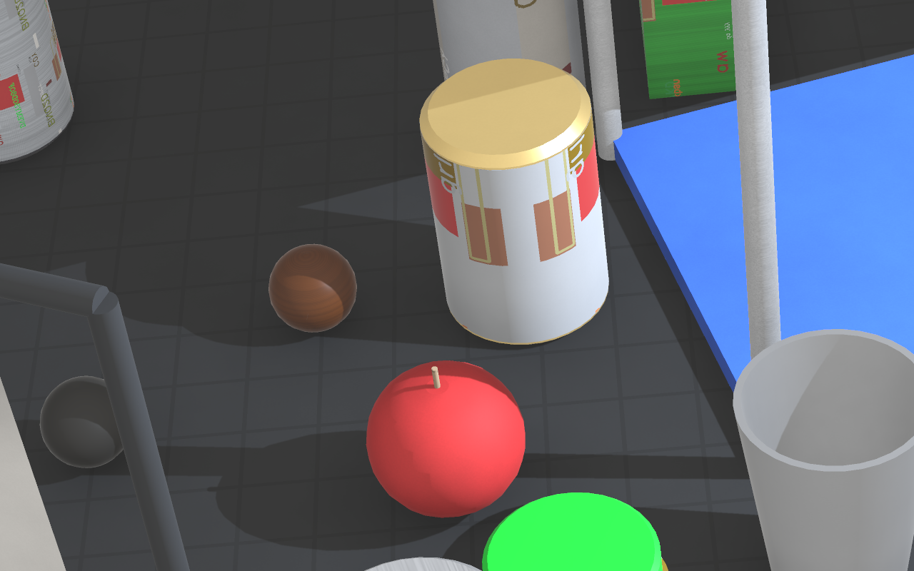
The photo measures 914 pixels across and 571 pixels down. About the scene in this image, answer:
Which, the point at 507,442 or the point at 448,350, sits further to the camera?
the point at 448,350

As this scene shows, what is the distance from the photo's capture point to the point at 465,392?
110.6 cm

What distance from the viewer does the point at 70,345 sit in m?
1.244

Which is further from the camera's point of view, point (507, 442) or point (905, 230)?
point (905, 230)

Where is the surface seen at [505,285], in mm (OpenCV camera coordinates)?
(21, 0, 1181)

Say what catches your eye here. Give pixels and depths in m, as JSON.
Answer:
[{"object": "can", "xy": [516, 200], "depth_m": 1.148}]

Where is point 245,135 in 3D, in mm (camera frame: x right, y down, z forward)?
(-105, -74, 1345)

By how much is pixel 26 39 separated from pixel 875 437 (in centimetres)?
47.7

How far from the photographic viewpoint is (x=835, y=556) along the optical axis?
1.040 meters

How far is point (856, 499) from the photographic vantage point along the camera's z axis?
1.013 meters

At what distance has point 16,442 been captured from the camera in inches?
39.21

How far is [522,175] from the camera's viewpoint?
1.140 meters

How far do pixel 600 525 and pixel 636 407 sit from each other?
22.6 cm

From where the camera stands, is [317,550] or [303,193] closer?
[317,550]

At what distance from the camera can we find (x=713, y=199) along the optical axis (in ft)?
4.104

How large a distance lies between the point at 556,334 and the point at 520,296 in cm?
3.0

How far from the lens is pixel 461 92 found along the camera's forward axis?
3.843 feet

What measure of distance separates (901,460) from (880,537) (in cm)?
4.3
